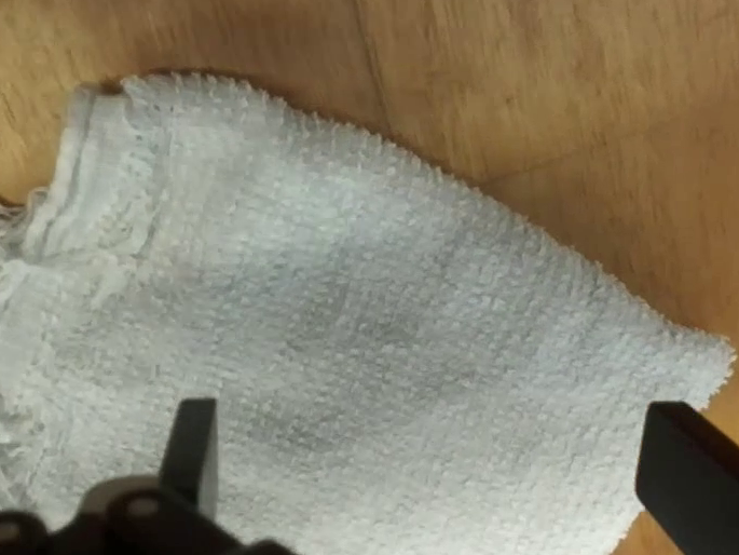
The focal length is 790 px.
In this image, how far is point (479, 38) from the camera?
23.1cm

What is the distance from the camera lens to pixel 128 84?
202 mm

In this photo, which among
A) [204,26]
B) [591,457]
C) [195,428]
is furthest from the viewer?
[591,457]

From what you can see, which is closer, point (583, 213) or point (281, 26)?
point (281, 26)

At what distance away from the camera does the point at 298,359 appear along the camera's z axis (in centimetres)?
23.5

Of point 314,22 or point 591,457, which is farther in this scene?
point 591,457

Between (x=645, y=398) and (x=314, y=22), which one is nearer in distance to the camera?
(x=314, y=22)

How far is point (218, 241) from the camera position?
0.217m

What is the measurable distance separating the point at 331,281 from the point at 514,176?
0.063 metres

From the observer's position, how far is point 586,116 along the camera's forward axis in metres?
0.242

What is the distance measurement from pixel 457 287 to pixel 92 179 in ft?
0.353

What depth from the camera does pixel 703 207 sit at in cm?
25.6

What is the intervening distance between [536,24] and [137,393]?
156 mm

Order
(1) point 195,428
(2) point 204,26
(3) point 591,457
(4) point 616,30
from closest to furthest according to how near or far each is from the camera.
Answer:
(1) point 195,428
(2) point 204,26
(4) point 616,30
(3) point 591,457

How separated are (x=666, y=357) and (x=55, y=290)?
18.1 cm

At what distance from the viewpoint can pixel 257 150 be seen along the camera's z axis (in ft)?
0.689

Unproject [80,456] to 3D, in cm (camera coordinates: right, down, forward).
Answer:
(-8.7, 5.4, 22.7)

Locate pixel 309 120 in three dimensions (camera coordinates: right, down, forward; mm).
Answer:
(-17, -43, 217)

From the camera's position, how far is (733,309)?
26.8 cm

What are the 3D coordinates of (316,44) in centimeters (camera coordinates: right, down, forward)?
(-1.5, -6.5, 22.4)

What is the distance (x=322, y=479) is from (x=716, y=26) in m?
0.176

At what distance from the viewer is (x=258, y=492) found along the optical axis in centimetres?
24.6

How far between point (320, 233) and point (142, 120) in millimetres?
57
